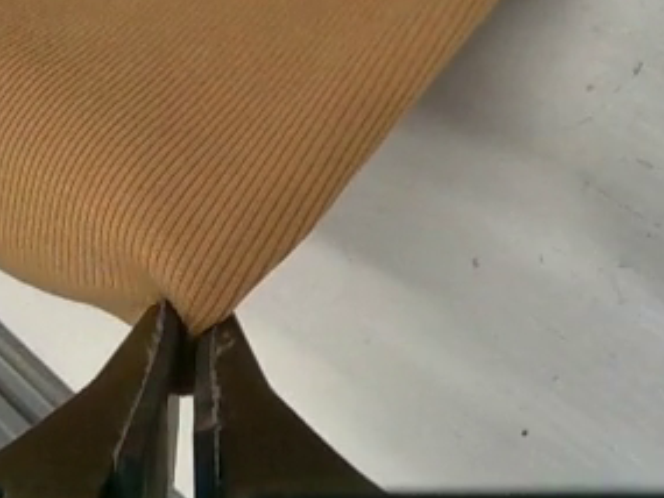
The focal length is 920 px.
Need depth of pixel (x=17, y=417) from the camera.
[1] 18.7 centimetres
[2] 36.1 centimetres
2
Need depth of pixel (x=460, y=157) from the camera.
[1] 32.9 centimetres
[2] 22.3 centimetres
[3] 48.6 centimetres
2
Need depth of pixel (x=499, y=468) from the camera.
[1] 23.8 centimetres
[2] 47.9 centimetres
1
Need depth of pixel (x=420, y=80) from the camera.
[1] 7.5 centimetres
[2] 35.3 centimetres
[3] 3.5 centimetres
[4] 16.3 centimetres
4
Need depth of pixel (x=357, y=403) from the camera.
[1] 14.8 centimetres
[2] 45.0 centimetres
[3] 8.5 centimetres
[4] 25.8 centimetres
4
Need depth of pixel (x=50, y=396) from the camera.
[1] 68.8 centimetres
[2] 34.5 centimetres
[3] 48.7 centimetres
2
